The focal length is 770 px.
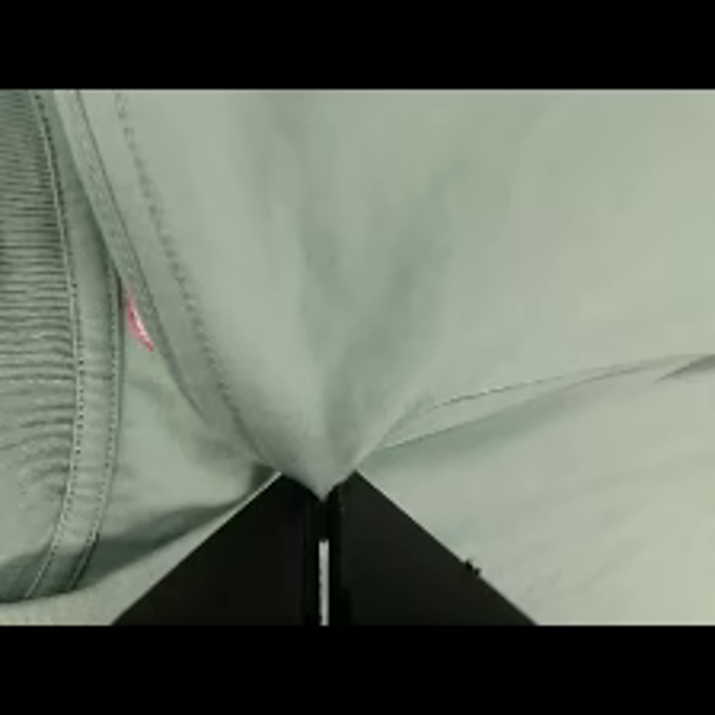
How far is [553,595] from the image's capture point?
0.954ft
